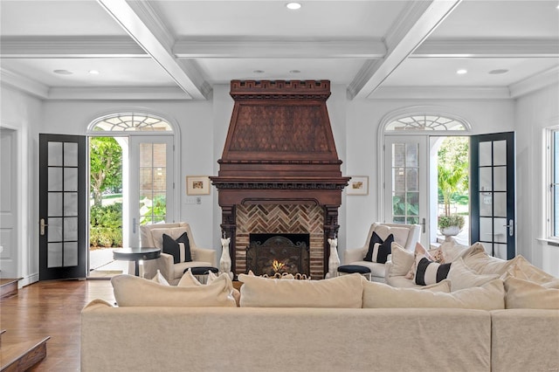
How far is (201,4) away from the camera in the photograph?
3998 millimetres

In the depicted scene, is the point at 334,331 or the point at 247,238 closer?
the point at 334,331

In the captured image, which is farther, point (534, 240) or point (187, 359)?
point (534, 240)

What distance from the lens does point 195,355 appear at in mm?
2457

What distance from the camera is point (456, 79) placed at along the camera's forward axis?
6.64 m

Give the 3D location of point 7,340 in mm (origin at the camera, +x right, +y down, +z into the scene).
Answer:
(-2386, 1352, 4262)

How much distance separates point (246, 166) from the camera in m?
6.50

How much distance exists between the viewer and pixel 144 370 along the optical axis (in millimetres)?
2471

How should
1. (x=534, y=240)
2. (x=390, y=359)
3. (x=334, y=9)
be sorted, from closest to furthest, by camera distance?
(x=390, y=359) < (x=334, y=9) < (x=534, y=240)

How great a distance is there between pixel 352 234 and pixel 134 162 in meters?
3.46

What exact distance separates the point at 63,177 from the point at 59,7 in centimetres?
380

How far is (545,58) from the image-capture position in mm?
5258

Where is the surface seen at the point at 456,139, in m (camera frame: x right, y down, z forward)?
(4.58, -1.21, 12.59)

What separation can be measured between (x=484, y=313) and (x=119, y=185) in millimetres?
10862

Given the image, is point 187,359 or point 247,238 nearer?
point 187,359

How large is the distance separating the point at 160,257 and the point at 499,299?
4163 mm

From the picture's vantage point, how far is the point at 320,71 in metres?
6.13

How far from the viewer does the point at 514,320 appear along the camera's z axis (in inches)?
96.0

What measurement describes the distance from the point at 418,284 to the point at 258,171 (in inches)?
109

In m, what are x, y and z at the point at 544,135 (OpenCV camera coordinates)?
(3.53, -0.67, 6.46)

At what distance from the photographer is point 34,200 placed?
23.3 ft

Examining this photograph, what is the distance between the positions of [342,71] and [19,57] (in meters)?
3.66

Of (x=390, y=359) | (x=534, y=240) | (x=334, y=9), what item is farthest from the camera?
(x=534, y=240)
